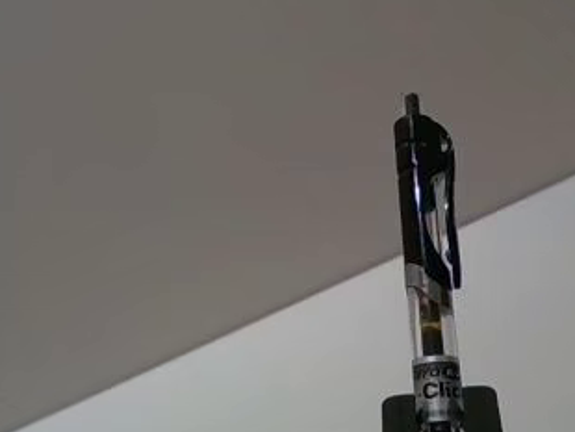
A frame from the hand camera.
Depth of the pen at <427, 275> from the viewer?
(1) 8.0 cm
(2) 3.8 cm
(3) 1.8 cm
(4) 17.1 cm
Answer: 4
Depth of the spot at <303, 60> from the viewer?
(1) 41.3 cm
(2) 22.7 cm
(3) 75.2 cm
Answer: 1
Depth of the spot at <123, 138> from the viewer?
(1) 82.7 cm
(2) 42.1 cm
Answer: 2
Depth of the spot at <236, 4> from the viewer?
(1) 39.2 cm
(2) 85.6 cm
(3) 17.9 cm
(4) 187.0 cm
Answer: 1
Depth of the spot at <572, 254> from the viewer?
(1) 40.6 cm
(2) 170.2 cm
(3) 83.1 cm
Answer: 1
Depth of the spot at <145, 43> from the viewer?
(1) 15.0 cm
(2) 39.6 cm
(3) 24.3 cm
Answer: 2
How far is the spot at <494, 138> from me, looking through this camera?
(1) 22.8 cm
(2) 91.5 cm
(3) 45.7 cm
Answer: 3
